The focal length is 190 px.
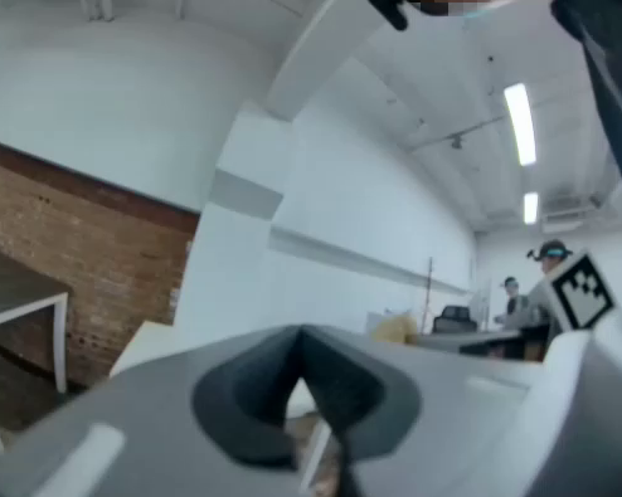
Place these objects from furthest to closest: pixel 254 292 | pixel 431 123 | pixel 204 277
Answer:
pixel 431 123 > pixel 254 292 > pixel 204 277

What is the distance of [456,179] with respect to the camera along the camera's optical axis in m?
2.78

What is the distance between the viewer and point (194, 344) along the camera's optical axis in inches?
29.23

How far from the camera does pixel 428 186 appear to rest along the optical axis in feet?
8.90

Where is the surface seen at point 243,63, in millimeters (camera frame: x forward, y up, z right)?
(1114, 1554, -546)

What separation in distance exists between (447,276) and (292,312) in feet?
9.17

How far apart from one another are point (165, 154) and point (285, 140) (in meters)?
0.74

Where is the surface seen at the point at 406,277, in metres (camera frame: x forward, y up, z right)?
(2.330, -0.383, 1.219)

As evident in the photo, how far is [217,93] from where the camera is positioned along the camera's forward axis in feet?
3.30

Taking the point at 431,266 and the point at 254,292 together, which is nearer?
the point at 254,292

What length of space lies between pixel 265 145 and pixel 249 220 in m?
0.46

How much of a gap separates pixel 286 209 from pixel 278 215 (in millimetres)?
76

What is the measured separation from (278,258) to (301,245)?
8.57 inches

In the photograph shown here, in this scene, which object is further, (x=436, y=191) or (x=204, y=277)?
(x=436, y=191)

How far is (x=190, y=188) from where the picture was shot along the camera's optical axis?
941 millimetres

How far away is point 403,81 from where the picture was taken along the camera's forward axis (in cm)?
159.9

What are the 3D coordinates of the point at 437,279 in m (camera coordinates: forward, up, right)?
(2.575, -0.491, 1.877)

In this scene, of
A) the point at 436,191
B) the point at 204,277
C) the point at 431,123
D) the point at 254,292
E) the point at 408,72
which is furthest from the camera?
the point at 436,191

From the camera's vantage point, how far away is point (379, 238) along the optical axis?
1806 millimetres

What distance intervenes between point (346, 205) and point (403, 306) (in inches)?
61.61

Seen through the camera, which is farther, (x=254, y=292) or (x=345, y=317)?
(x=345, y=317)

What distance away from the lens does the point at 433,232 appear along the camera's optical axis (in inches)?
102.72

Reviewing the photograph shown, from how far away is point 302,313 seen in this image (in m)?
1.47
